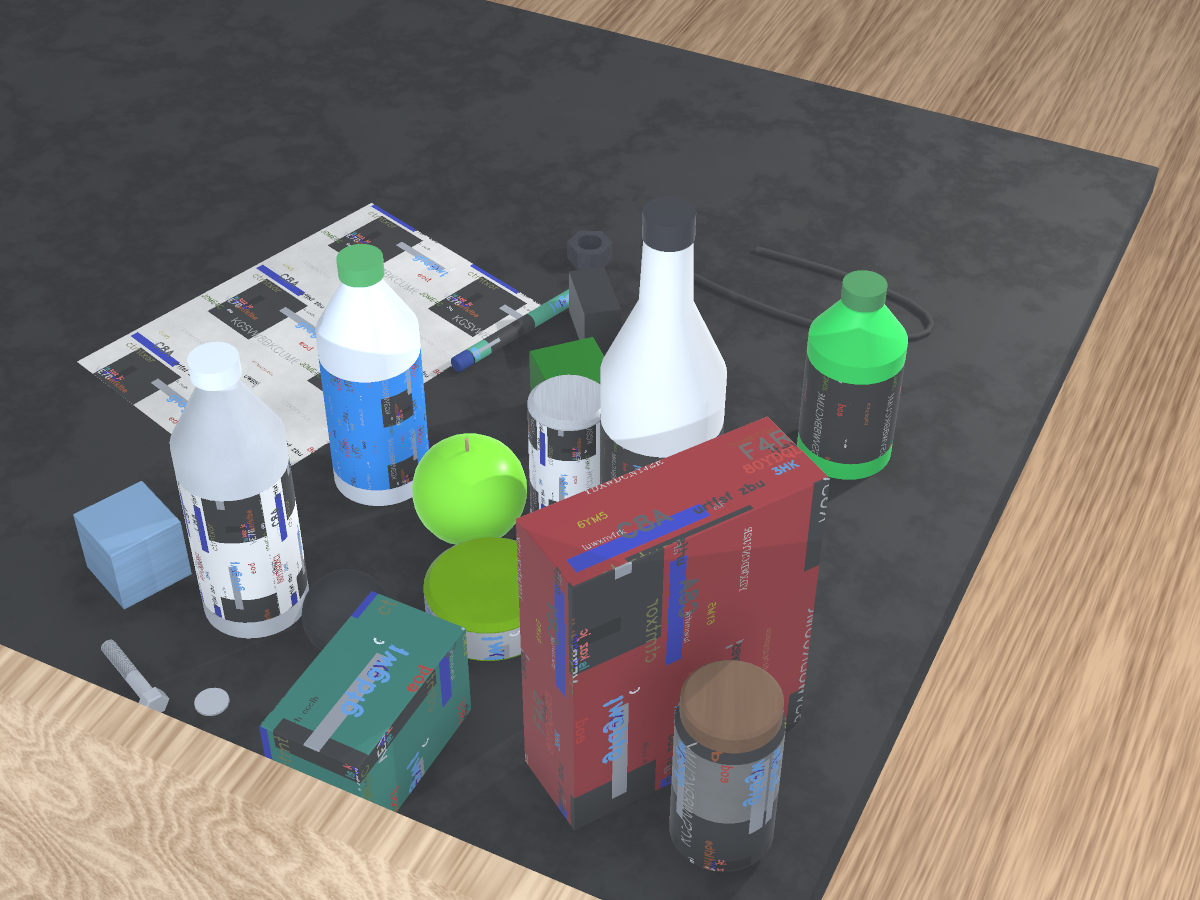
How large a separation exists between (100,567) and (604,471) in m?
0.345

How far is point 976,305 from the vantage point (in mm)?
1429

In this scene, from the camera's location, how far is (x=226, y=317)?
1413 mm

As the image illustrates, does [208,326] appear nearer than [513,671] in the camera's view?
No

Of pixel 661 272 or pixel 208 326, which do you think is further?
pixel 208 326

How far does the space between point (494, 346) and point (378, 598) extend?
0.339 metres

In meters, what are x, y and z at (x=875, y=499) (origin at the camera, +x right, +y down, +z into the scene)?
(0.194, 0.035, 1.263)

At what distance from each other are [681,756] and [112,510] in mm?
435

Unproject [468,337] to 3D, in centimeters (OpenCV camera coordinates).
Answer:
(-10.2, -8.8, 139.6)

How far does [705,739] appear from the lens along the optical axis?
956 millimetres

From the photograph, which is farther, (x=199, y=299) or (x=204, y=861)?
(x=199, y=299)

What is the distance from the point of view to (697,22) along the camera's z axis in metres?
3.009

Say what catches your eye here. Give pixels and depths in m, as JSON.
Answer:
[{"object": "box", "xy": [375, 703], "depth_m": 1.025}, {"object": "can", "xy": [478, 595], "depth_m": 1.145}]

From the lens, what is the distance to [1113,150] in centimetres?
272.3

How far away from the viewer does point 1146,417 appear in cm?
226.5

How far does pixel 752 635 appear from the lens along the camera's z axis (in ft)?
3.374

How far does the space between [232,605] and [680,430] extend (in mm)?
315

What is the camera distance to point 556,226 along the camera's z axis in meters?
1.507
